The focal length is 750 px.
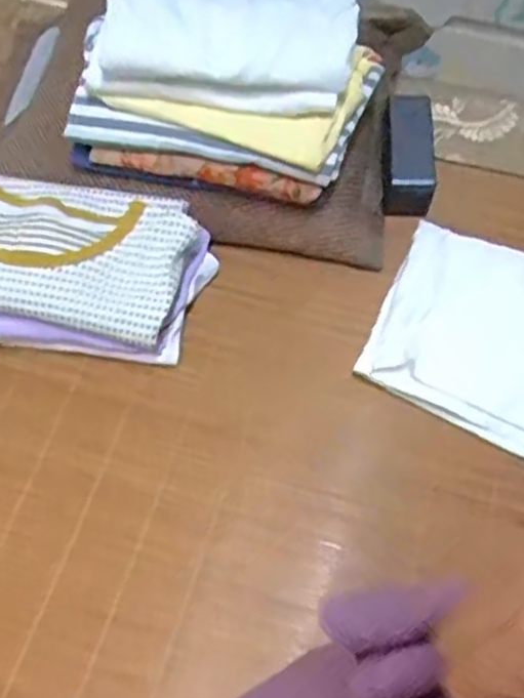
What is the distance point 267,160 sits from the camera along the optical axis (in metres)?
0.740

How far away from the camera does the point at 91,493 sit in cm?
69.8

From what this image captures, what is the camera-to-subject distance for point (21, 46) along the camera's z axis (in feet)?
3.252

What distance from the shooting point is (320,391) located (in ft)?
2.451

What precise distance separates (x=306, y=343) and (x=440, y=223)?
20.3 cm

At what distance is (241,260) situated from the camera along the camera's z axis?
813 millimetres

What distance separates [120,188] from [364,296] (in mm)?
281

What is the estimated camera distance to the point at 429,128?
85.3 centimetres

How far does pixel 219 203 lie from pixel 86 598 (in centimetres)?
39.9

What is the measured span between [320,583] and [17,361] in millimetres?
371

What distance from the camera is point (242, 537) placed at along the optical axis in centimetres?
68.5

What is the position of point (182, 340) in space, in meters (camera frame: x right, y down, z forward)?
(-0.081, -0.008, 0.766)

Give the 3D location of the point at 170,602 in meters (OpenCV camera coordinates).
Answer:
(-0.081, 0.225, 0.656)

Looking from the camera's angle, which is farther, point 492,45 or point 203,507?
point 492,45

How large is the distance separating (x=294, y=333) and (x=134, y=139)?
9.79 inches

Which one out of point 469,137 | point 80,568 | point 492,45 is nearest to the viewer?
point 80,568

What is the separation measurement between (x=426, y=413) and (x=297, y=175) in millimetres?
259

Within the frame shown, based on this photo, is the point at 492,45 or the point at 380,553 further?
the point at 492,45

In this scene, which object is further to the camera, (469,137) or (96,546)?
(469,137)

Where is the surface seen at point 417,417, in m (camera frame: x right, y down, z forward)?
(0.150, 0.067, 0.730)

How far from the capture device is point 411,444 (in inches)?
28.44

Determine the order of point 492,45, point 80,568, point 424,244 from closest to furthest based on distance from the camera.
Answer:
point 80,568
point 424,244
point 492,45

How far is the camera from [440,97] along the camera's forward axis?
0.903 metres
